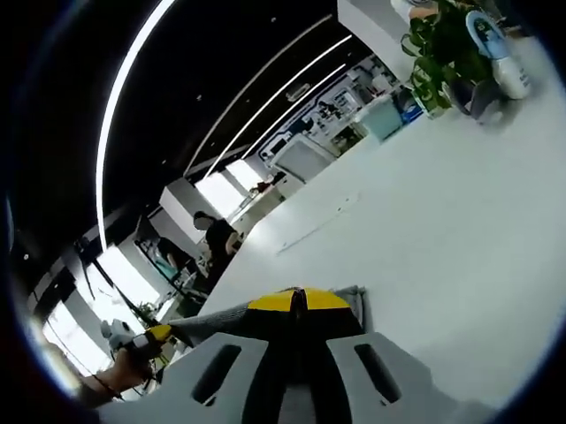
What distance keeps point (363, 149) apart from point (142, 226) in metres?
2.04

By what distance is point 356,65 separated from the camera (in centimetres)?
442.3

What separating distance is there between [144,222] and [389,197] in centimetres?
205.0

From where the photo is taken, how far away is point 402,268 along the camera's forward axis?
7.53 inches

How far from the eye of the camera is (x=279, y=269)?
44.9 cm

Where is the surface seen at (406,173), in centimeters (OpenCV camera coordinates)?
(23.8, -6.8, 34.1)

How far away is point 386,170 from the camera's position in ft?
1.39

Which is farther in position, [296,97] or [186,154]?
[296,97]

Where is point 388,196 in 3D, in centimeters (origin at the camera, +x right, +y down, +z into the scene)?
(18.8, -1.8, 33.7)

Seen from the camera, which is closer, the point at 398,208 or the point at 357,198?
the point at 398,208

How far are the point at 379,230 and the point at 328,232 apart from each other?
5.87 inches

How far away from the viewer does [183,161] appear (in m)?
3.93

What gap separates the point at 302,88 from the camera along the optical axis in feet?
16.25

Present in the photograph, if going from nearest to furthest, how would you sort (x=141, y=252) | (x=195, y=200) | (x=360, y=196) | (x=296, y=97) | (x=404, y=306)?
(x=404, y=306) → (x=360, y=196) → (x=141, y=252) → (x=195, y=200) → (x=296, y=97)

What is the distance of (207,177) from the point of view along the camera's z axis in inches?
195.87

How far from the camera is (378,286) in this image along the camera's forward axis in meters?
0.20

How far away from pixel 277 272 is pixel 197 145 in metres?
4.44

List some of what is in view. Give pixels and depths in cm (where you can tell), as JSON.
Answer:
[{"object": "table", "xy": [416, 229], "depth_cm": 21.9}, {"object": "bottle", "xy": [495, 54]}, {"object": "towel", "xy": [217, 321]}]
